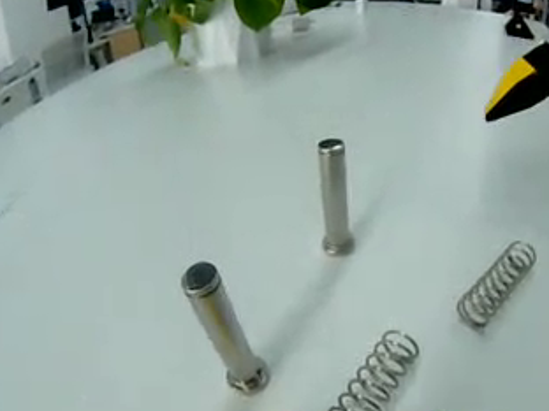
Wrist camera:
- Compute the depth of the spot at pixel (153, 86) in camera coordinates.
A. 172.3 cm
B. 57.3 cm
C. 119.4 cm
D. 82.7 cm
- B
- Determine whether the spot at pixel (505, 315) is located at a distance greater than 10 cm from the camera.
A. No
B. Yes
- B
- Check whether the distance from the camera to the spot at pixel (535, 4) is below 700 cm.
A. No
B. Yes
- B
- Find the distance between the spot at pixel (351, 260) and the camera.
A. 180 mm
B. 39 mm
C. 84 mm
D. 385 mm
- A
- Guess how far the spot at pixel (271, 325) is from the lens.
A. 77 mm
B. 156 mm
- B
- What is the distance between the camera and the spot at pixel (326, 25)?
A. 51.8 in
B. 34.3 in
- B
